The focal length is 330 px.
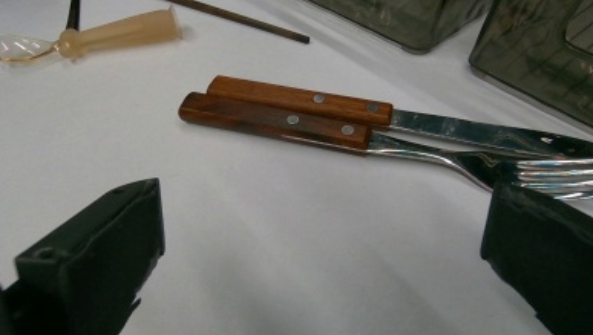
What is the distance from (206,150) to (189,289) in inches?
2.66

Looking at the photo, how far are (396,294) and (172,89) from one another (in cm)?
16.0

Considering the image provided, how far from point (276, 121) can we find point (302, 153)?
20 millimetres

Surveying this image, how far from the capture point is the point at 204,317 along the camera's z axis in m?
0.116

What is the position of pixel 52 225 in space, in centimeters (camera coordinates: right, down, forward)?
(-10.6, 2.5, 14.1)

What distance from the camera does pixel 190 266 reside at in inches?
5.00

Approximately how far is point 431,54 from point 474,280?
0.136 meters

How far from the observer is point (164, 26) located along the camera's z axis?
0.217 metres

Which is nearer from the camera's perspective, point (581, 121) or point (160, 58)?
point (581, 121)

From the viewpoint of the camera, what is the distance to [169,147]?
16.5 centimetres

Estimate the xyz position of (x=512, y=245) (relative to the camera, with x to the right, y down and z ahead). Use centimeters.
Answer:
(5.0, 1.8, 7.8)

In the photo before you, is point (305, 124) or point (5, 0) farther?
point (5, 0)

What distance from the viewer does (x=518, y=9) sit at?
15.6cm

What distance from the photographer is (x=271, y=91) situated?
172mm

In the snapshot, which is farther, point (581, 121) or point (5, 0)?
point (5, 0)

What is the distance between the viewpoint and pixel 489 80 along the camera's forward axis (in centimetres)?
18.2

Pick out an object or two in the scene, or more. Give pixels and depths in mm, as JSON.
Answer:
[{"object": "wood-handled knife", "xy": [301, 101], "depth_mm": 166}]

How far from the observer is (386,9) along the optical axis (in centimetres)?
19.8
